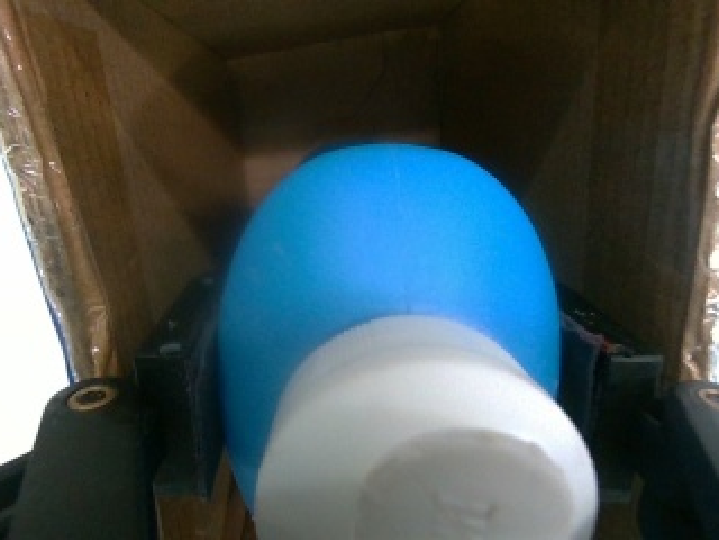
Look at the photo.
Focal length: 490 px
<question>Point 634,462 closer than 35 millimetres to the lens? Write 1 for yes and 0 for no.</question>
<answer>0</answer>
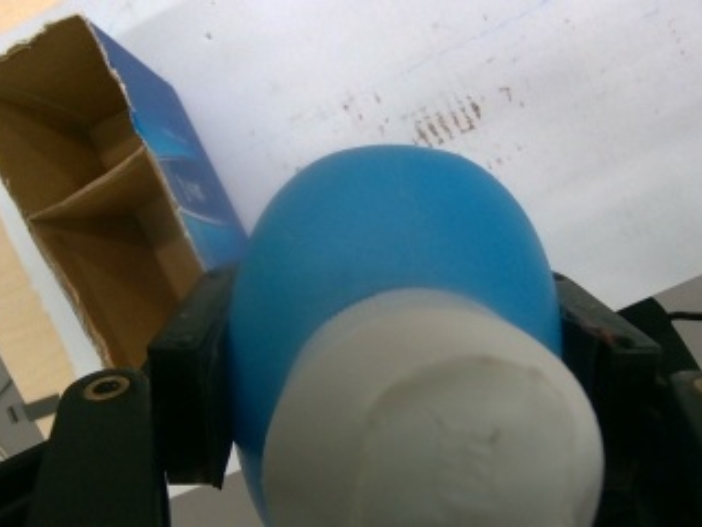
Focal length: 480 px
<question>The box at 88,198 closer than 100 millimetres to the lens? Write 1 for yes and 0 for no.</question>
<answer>0</answer>
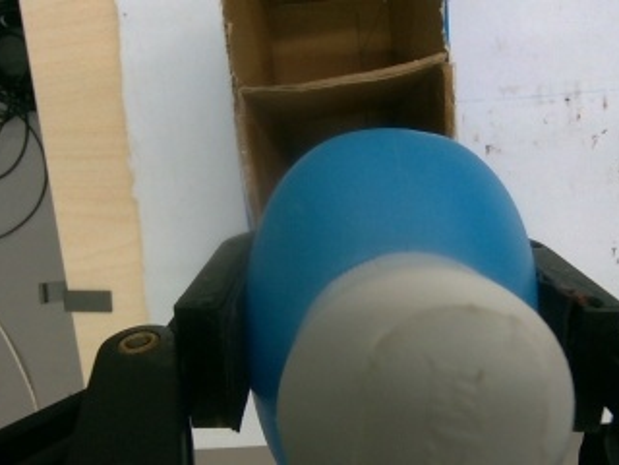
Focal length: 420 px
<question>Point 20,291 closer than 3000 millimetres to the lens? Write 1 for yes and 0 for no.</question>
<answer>1</answer>
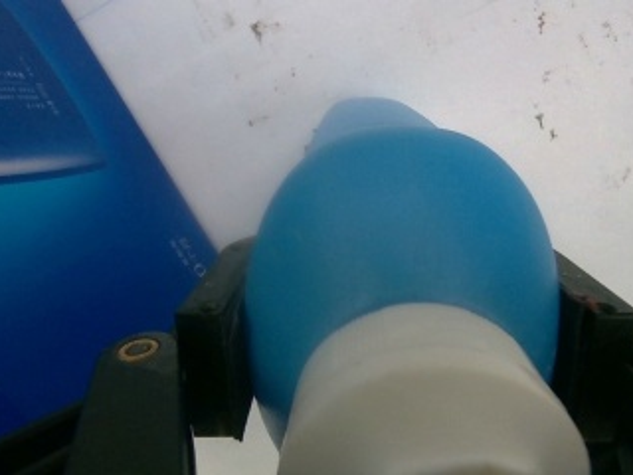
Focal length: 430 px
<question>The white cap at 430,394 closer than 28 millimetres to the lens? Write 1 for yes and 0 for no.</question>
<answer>0</answer>
